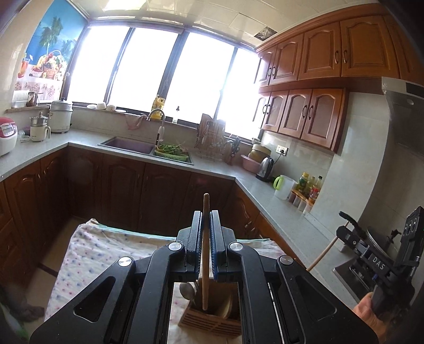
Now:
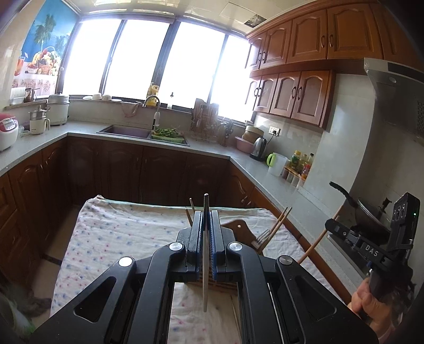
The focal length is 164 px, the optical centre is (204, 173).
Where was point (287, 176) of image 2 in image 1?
[294, 200]
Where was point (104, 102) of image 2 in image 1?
[107, 112]
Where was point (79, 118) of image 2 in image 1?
[83, 127]
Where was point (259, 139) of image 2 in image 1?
[266, 159]
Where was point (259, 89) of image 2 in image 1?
[268, 105]
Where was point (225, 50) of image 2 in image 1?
[234, 64]
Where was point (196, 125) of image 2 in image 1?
[201, 142]
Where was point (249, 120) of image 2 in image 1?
[256, 137]
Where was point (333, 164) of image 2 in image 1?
[343, 191]
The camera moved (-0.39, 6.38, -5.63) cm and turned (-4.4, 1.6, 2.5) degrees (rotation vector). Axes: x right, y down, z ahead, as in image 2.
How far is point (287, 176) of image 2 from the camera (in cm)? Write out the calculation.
Match in image 1: (294, 200)
Lens distortion: too large to triangulate
Depth ≈ 114.1 cm
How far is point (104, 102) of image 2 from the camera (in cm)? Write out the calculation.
Match in image 1: (107, 112)
Lens distortion: too large to triangulate
Depth ≈ 141.4 cm
